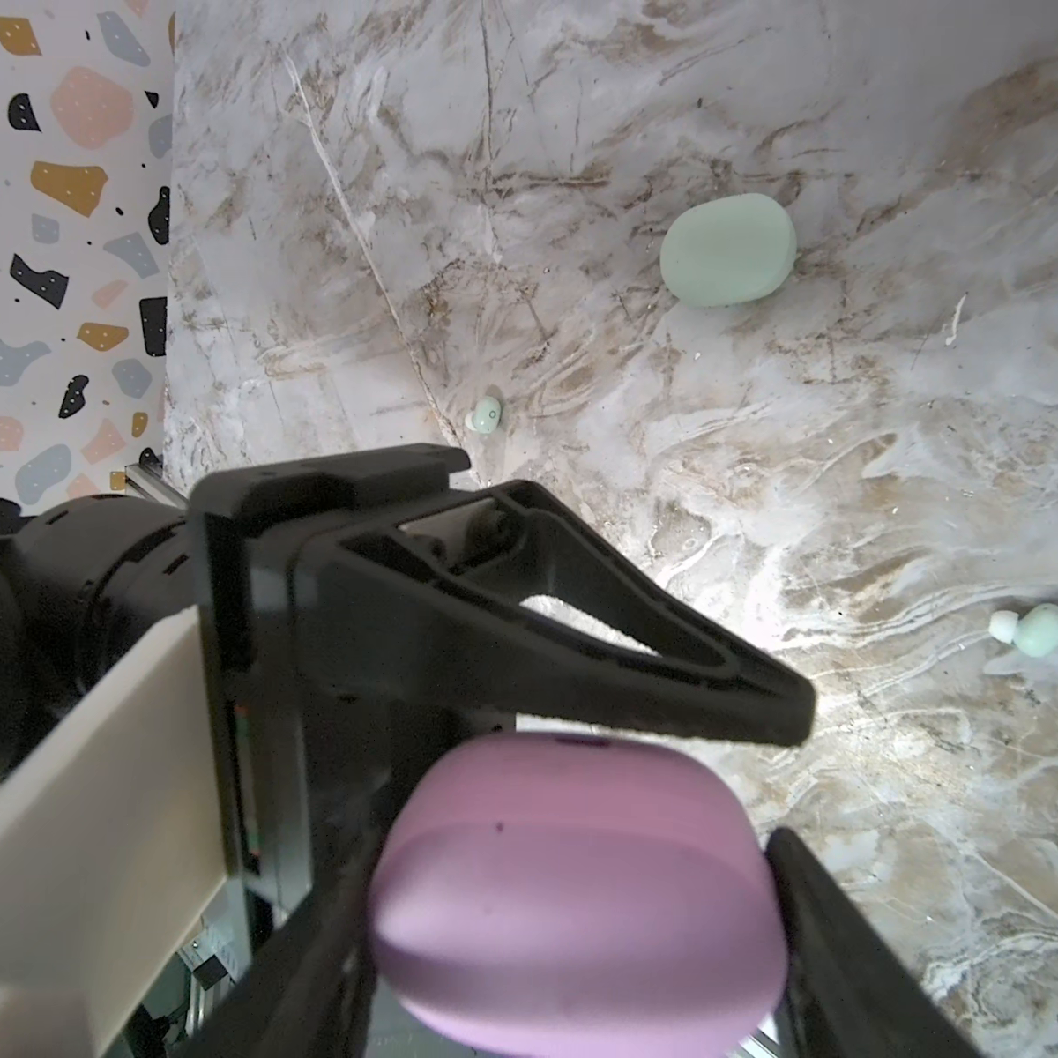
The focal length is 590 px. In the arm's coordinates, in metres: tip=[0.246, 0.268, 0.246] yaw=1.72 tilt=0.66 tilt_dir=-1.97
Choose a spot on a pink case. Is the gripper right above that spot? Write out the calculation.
Pink case: at (579, 920)
Going straight down, the gripper lands at: (568, 861)
Offset right in the picture ≈ 0.011 m
Offset up in the picture ≈ 0.004 m
Picture right, in the arm's axes = (cos(yaw), sin(yaw)) = (cos(1.72), sin(1.72)) = (-0.149, 0.989)
Picture up, in the arm's axes = (-sin(yaw), cos(yaw)) = (-0.989, -0.149)
Move = offset right × picture right + offset up × picture up = 0.011 × (-0.149, 0.989) + 0.004 × (-0.989, -0.149) = (-0.006, 0.010) m
Goal = tip + move = (0.246, 0.268) + (-0.006, 0.010) = (0.240, 0.278) m
Distance to move = √((-0.006)² + 0.010²) = 0.012 m
Lined up (within 0.02 m)? 0.012 < 0.02, so yes
